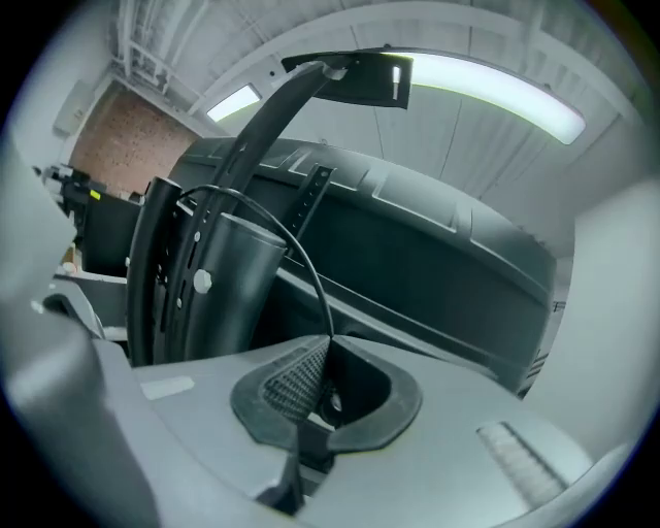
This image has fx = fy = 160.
depth of pixel x=343, y=118
126.6 centimetres
Which is closer to where the photo was taken from, pixel x=211, y=178 or pixel x=443, y=196?
pixel x=211, y=178
Measure the straight-line distance from pixel x=362, y=300 to pixel x=200, y=228.
19.8 centimetres
how far pixel x=225, y=304 from pixel x=343, y=118
192.6 centimetres
Is pixel x=397, y=141 or is pixel x=362, y=300 the farther one from the camera?
pixel x=397, y=141
